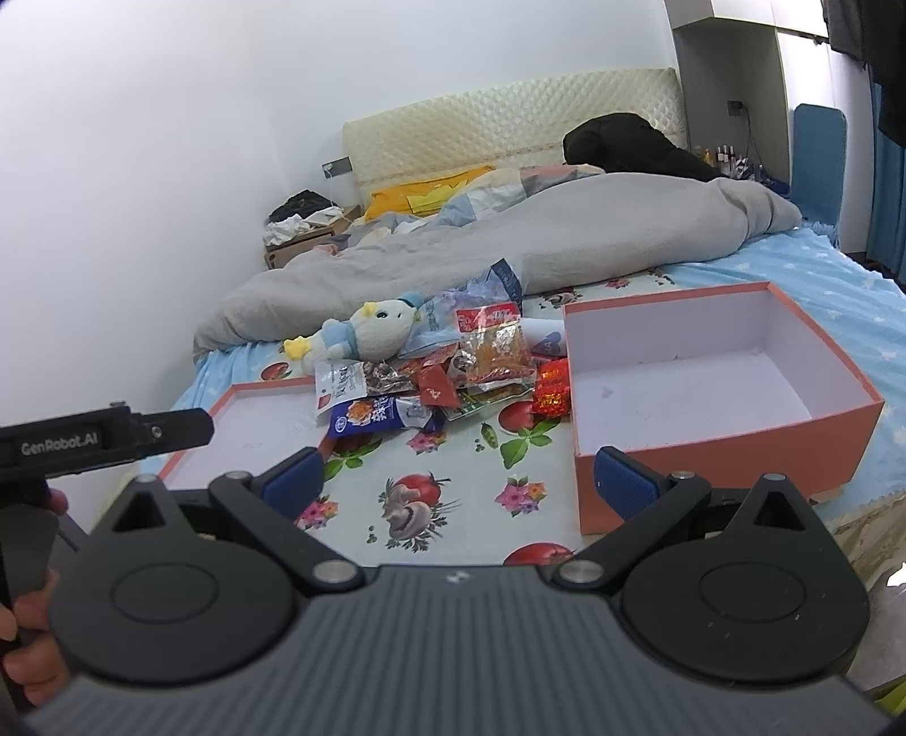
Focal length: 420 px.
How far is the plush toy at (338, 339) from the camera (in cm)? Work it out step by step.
True span ≈ 24.1 cm
Edges: (285, 351), (412, 323)
Span in the image = sqrt((412 - 285)^2 + (351 - 323)^2) = 130 px
Depth = focal length * true span / span in the image = 420 * 24.1 / 130 = 77.9 cm
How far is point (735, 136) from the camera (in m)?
1.732
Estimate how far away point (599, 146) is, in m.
1.284
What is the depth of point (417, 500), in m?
0.481
